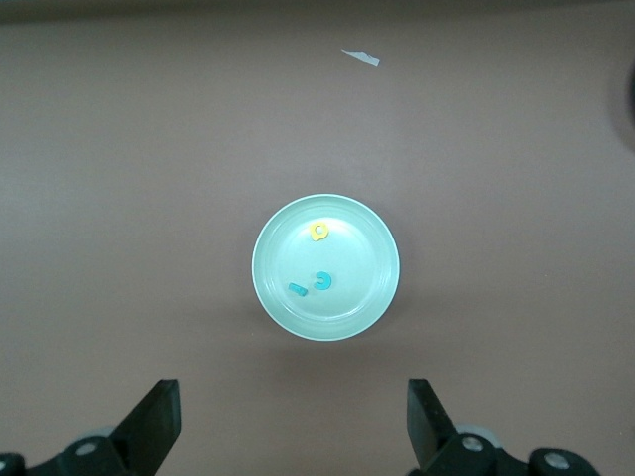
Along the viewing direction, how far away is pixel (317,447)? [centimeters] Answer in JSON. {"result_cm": 54.6}
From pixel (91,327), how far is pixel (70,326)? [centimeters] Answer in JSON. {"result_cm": 3.2}
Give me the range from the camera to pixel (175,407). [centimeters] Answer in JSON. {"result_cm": 14.6}
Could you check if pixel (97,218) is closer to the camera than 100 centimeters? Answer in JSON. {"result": true}
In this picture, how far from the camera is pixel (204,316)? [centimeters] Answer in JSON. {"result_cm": 55.0}
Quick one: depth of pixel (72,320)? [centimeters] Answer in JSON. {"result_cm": 56.0}
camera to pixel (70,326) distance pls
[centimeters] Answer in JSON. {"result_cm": 56.0}
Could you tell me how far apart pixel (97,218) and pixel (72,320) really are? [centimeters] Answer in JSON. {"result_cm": 15.5}
